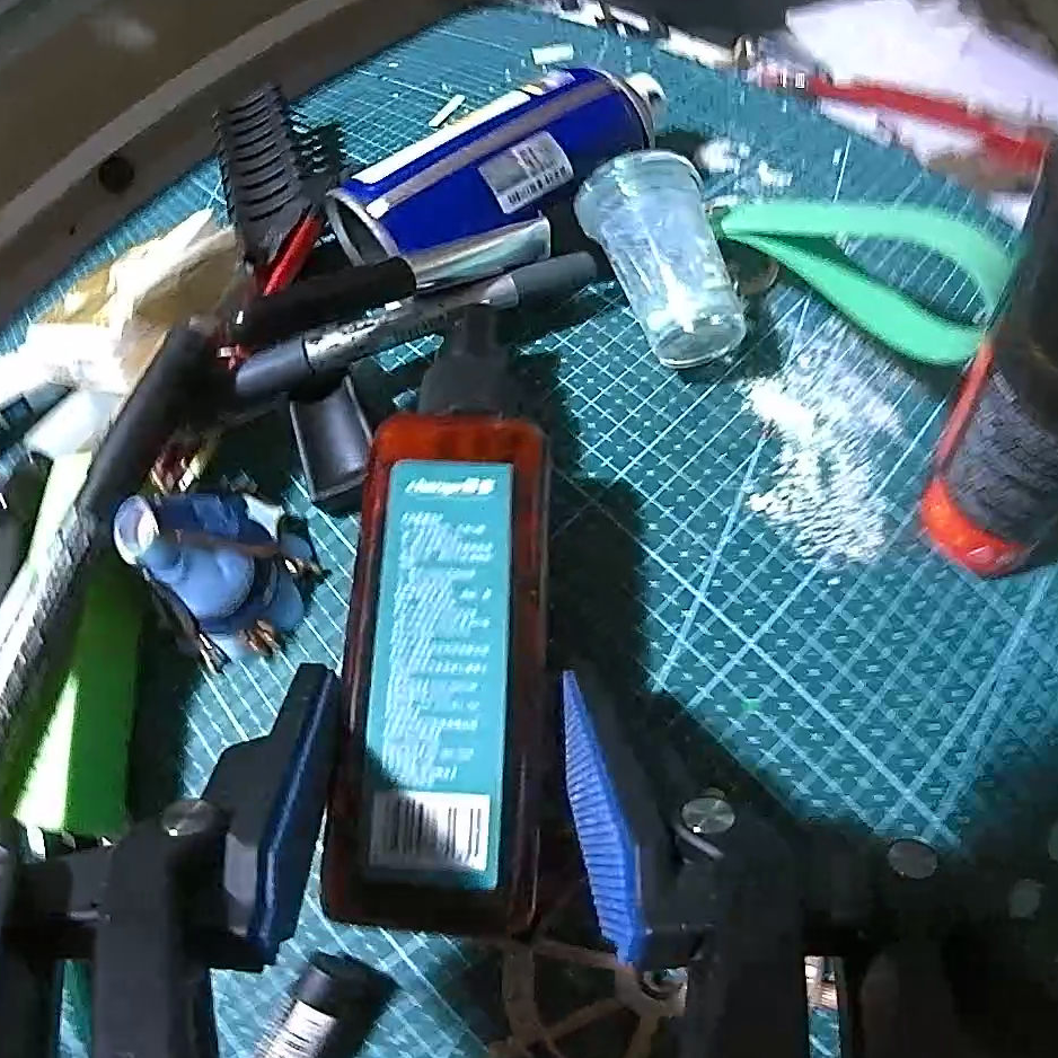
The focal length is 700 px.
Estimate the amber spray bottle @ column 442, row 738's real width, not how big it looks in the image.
About 3 cm, judging by the image.
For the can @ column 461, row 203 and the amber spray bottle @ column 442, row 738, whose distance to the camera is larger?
I think the can.
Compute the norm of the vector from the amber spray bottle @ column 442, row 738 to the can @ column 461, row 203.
About 13 cm.
